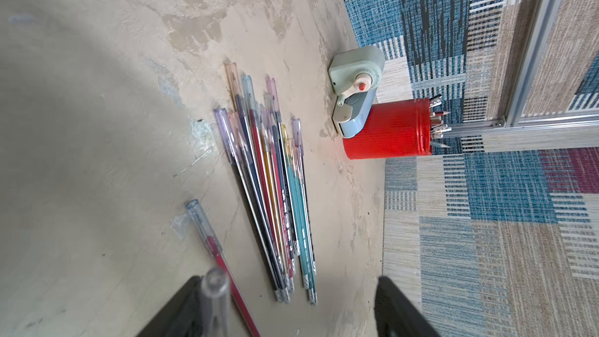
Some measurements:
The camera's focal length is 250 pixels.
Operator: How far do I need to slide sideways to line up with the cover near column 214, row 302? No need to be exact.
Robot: Left: 0.03 meters.
